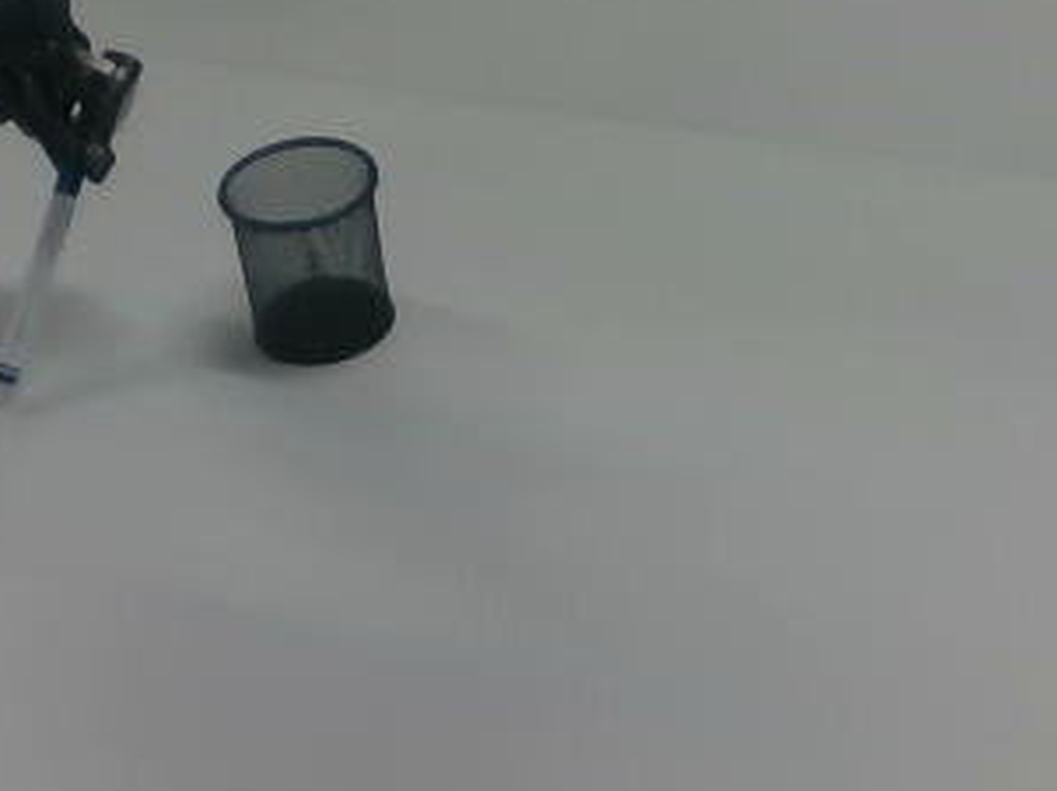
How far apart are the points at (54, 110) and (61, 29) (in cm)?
5.8
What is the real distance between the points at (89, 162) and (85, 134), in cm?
2.6
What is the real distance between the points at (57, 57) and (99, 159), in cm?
9.5
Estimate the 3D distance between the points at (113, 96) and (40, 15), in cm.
6.0
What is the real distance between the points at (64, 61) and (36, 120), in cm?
8.0
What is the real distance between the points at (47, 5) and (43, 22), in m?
0.009
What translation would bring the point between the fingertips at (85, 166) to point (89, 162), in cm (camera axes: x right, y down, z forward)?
0.6, -0.2, -2.5
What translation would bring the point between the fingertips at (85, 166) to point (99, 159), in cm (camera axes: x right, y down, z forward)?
1.2, -0.4, -2.7
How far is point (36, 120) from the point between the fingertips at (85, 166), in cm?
4.8
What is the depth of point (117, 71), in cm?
114.2
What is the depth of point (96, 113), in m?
1.161
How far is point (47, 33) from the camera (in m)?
1.120
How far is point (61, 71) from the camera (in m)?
1.144
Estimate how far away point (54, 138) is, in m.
1.221
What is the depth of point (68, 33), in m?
1.134
